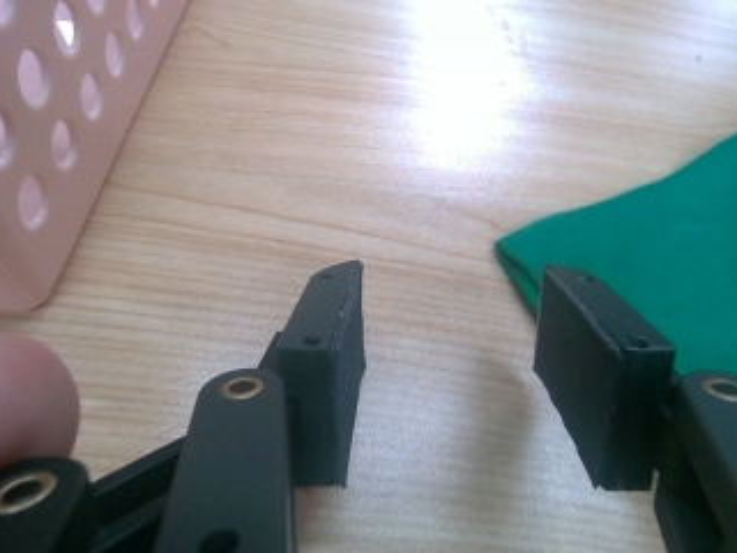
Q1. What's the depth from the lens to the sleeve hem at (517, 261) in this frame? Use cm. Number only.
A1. 12.9

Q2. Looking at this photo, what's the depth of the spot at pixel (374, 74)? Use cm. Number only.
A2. 16.4

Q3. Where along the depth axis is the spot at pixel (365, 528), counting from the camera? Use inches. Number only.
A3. 3.7

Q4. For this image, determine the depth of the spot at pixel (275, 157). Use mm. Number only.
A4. 140

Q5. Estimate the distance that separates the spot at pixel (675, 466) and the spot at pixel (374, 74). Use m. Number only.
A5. 0.141

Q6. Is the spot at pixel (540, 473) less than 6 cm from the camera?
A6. no

